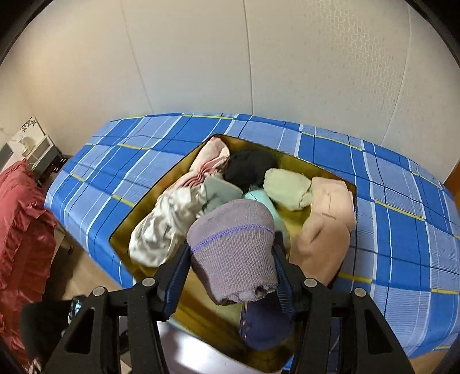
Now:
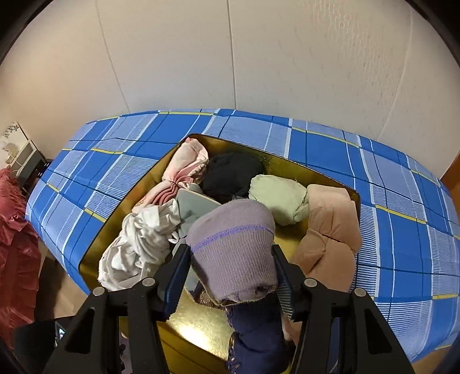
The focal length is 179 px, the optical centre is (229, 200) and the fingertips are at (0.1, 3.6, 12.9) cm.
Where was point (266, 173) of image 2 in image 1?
[278, 168]
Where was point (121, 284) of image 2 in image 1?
[151, 253]
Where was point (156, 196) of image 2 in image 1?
[186, 182]
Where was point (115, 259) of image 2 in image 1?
[147, 231]
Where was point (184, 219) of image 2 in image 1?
[209, 201]
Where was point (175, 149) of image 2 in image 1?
[201, 146]
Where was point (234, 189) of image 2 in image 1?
[252, 179]
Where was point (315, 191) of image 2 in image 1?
[318, 182]
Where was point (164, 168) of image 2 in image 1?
[191, 161]
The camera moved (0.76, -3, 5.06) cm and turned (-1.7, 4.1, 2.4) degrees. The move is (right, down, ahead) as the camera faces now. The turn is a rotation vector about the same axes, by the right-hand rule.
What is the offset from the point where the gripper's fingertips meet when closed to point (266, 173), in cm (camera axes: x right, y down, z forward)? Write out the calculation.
Same point in image 1: (278, 168)
Lens distortion: too large to triangulate
Depth ~ 28.3 cm
Right of the camera ~ 6.2 cm
Down from the camera ~ -4.2 cm
Offset = (right, down, depth) - fingertips = (6.2, -4.2, 28.3) - (0.1, 3.6, 12.9) = (6.1, -7.8, 15.4) cm
Is that point where the fingertips would close? no
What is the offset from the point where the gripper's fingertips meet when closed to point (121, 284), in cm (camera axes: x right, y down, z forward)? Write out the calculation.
Same point in image 1: (151, 253)
Lens distortion: too large to triangulate
Depth ~ 16.7 cm
Right of the camera ~ -12.8 cm
Down from the camera ~ 10.1 cm
Offset = (right, down, depth) - fingertips = (-12.8, 10.1, 16.7) - (0.1, 3.6, 12.9) = (-12.9, 6.5, 3.8) cm
Is that point where the fingertips would close? no
